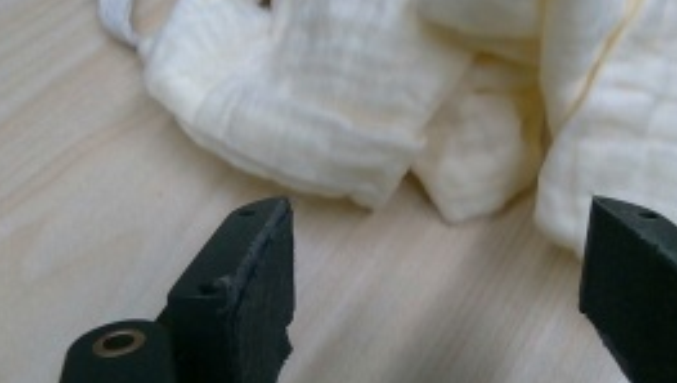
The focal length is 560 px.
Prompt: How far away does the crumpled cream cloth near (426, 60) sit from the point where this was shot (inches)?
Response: 5.1 in

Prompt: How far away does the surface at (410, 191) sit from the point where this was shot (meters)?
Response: 0.148 m

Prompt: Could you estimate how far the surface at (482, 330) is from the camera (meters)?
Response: 0.129 m

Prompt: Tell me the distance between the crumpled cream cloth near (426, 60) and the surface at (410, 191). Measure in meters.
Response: 0.036 m

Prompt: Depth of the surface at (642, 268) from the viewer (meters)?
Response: 0.075 m

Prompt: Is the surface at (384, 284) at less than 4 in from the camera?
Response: no

